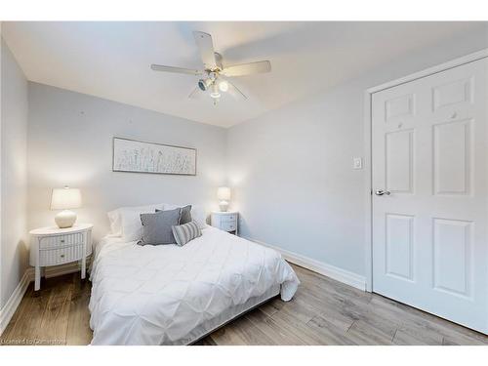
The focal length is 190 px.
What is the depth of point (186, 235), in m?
2.134
